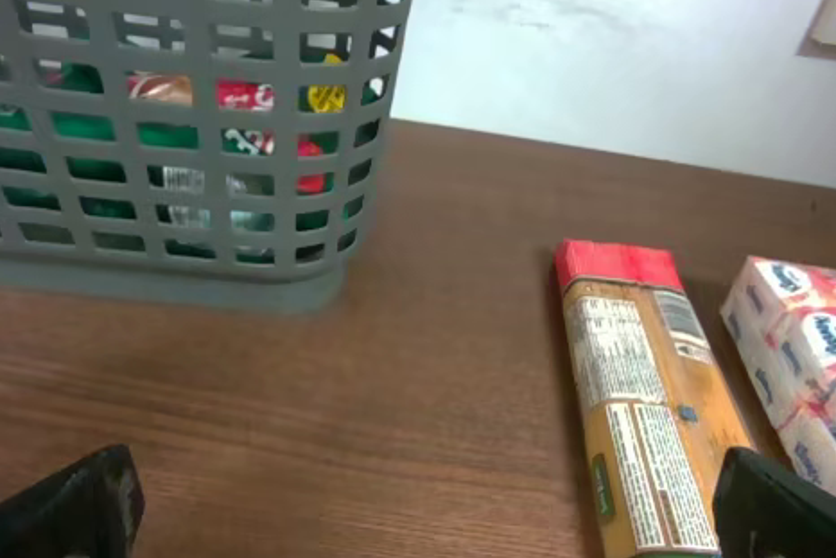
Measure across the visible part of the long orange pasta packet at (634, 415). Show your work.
Actual span ≈ 8.3 cm
Edges: (581, 424), (732, 399)
Span in the image = sqrt((732 - 581)^2 + (424 - 399)^2) = 153 px
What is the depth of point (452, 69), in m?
0.576
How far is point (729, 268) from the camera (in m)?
0.460
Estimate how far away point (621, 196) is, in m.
0.535
